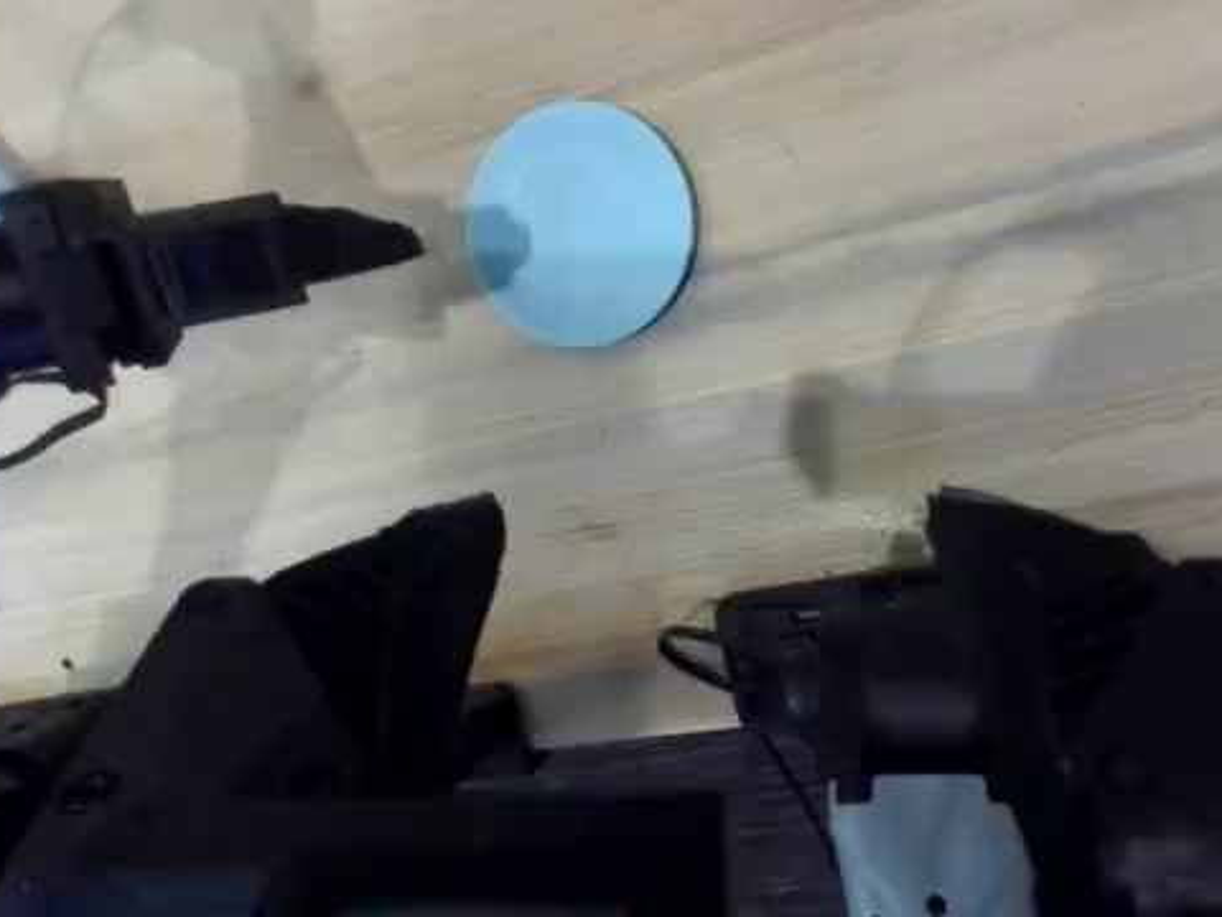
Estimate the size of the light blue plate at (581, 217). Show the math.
True size ≈ 11.3 cm
Edges: (581, 103), (581, 345)
Apparent size = 345 − 103 = 242 px
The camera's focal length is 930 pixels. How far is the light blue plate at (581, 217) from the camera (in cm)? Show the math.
Distance = focal length × true size ÷ apparent size = 930 × 11.3 ÷ 242 = 43.4 cm
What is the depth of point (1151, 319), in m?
0.395
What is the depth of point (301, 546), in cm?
51.5
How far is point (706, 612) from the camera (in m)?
0.464
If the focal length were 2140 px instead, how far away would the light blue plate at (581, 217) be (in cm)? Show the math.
Distance = focal length × true size ÷ apparent size = 2140 × 11.3 ÷ 242 = 99.9 cm
